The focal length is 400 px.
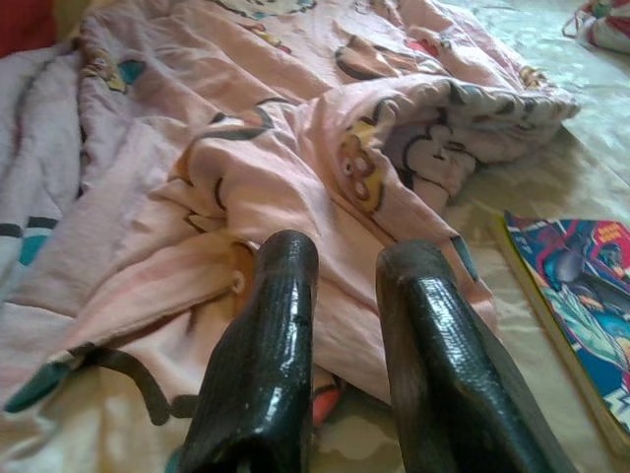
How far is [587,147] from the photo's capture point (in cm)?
52.1

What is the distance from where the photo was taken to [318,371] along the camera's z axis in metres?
0.223

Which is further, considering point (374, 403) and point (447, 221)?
point (447, 221)

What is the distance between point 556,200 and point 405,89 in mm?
240

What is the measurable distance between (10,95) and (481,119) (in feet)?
1.397

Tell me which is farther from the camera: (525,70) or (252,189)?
(525,70)

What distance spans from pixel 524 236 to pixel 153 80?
435 millimetres

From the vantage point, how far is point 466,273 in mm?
271

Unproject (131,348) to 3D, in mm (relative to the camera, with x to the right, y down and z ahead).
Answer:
(-98, 59, 210)

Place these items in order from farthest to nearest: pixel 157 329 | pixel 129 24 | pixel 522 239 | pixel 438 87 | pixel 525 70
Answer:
pixel 525 70
pixel 129 24
pixel 522 239
pixel 438 87
pixel 157 329

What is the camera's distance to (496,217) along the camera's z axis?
0.393 metres

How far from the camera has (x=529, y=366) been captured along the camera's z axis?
27.7 cm

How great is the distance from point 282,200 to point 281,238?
0.154m

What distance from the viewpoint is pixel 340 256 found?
0.254m

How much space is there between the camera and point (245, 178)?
25.8cm

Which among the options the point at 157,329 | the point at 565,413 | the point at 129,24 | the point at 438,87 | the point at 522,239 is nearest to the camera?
the point at 157,329

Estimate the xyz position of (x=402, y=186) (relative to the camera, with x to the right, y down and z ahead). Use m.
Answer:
(0.058, -0.034, 0.270)

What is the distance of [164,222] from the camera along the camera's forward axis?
0.920 ft

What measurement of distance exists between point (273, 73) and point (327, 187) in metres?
0.265

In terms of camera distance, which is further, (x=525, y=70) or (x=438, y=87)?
(x=525, y=70)

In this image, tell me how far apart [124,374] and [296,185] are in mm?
146

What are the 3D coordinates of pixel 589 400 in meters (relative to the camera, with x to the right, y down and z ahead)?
(0.181, 0.108, 0.261)

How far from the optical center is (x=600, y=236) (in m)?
0.382
